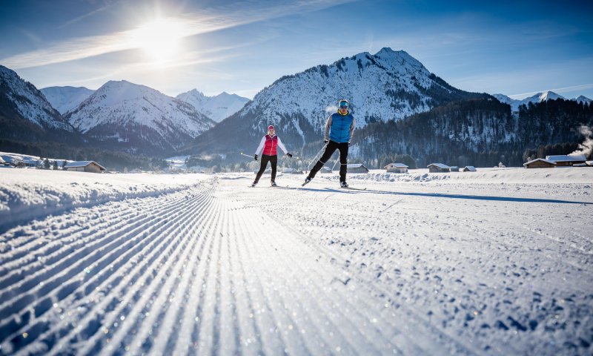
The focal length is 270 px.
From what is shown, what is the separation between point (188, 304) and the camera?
58.4 inches

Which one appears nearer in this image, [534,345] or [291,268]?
[534,345]

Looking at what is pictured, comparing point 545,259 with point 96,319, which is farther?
point 545,259

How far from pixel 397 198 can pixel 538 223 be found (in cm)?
284

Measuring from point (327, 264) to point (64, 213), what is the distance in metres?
2.48

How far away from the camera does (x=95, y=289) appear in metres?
1.58

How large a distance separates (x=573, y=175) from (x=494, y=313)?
16.4 m

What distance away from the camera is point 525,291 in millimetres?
1377

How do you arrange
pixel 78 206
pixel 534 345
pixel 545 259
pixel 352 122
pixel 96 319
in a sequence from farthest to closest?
pixel 352 122, pixel 78 206, pixel 545 259, pixel 96 319, pixel 534 345

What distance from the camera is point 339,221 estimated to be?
11.0 ft

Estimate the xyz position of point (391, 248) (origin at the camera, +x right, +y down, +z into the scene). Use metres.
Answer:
(0.76, 0.56, 2.18)

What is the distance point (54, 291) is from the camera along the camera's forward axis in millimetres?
1456

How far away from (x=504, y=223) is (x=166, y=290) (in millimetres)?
3218

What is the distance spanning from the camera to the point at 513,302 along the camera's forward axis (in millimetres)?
1299

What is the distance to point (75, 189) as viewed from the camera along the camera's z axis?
314cm

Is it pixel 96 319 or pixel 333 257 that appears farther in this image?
pixel 333 257

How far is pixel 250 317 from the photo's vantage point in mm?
1354

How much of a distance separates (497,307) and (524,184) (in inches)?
465

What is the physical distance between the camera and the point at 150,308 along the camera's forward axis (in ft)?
4.75

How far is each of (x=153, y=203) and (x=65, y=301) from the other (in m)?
3.76

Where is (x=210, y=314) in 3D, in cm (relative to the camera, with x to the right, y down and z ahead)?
(-43, 69, 138)

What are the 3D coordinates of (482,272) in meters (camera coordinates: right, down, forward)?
(1.11, 0.56, 1.63)

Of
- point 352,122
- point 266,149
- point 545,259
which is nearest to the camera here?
point 545,259
